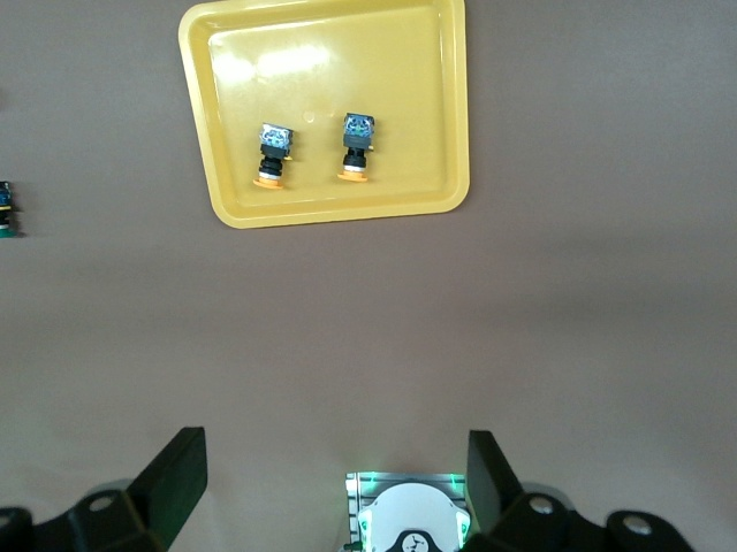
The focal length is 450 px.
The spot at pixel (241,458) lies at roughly 74.7 cm from the camera.
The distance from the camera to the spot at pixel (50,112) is 58.3 cm.
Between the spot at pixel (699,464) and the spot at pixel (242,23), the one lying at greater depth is the spot at pixel (699,464).
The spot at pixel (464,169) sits 55.4 cm from the camera.
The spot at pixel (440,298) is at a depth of 63.4 cm.
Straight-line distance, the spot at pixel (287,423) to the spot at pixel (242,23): 57.4 cm.
